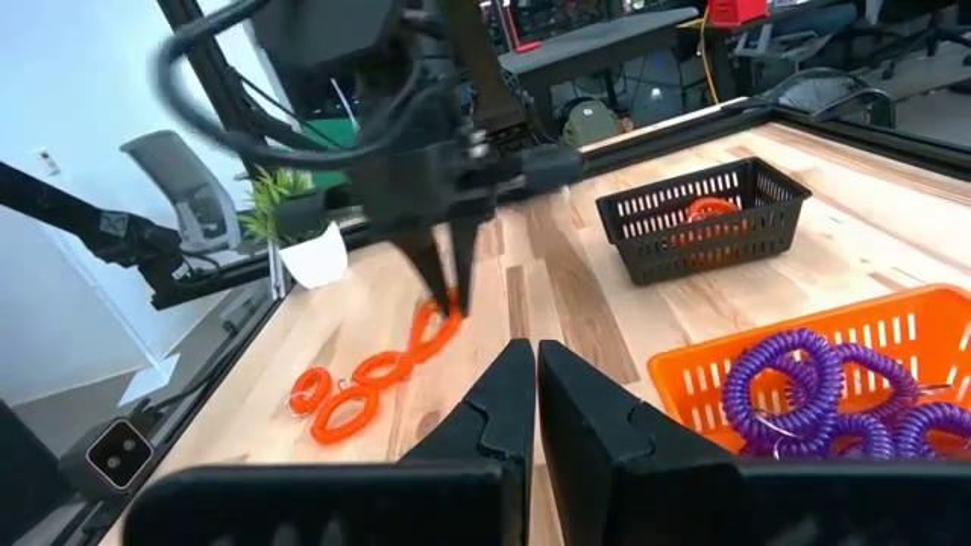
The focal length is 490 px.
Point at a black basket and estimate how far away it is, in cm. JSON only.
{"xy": [669, 247], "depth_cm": 40.6}
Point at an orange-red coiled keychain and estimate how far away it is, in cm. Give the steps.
Position in the image: (396, 363)
Opposite edges: (318, 409), (458, 327)
Size in the image = sqrt((458 - 318)^2 + (409 - 327)^2) = 162 px
True size ≈ 14.0 cm
Distance from the camera = focal length * true size / size in the image = 490 * 14.0 / 162 = 42.3 cm
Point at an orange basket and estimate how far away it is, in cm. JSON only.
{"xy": [912, 325], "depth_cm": 24.6}
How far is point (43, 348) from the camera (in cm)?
285.4
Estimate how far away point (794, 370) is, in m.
0.236
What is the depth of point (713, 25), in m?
2.240
